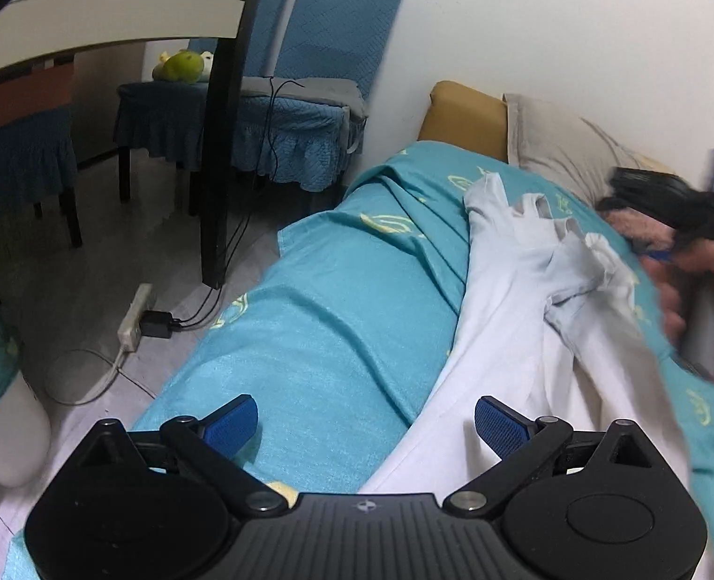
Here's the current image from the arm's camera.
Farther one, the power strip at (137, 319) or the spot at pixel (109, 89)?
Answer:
the spot at pixel (109, 89)
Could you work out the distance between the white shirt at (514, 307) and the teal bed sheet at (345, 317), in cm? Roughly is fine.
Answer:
around 14 centimeters
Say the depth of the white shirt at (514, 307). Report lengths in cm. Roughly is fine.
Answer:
around 27 centimeters
